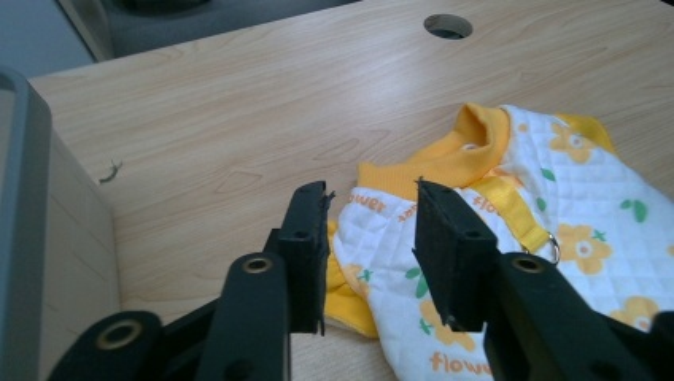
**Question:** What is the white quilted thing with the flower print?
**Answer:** A small piece of clothing

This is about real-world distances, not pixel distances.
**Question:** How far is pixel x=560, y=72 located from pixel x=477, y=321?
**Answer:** About 30.6 centimeters

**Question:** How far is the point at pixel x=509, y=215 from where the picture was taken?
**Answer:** About 19.1 centimeters

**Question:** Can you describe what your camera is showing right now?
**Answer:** A black gripper is held over a light wooden table, where a white quilted garment with orange flowers and yellow trim lies near a grey-rimmed bin.

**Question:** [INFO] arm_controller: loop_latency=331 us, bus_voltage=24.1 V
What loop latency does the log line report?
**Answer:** The log line reports a loop latency of 331 us.

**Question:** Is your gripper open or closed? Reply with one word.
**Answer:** Open

